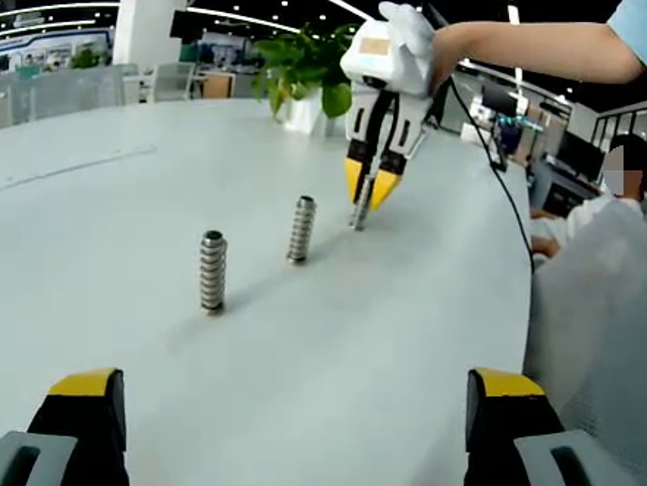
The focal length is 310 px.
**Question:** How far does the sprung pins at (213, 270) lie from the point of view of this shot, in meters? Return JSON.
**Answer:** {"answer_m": 0.175}

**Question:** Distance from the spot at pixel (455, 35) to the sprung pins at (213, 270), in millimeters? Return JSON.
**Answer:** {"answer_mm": 321}

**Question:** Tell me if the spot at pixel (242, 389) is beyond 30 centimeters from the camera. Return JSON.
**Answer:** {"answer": false}

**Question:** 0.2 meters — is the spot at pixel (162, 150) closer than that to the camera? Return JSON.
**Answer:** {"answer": false}

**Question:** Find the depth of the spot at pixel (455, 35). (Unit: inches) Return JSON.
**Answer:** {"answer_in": 9.9}

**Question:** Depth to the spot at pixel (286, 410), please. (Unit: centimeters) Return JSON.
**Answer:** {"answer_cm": 14.7}

